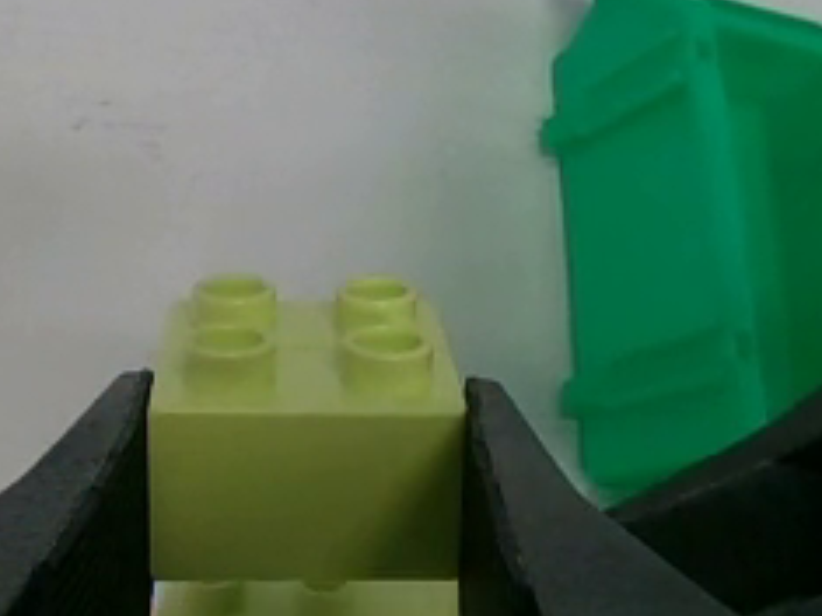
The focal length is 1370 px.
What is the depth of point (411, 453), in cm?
13.2
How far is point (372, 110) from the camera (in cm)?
42.7
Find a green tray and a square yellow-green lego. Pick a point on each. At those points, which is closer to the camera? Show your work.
Green tray: at (774, 176), depth ≈ 50.7 cm
Square yellow-green lego: at (309, 421), depth ≈ 13.1 cm
Compare the depths: 13.1 < 50.7
Answer: square yellow-green lego
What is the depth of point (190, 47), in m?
0.398
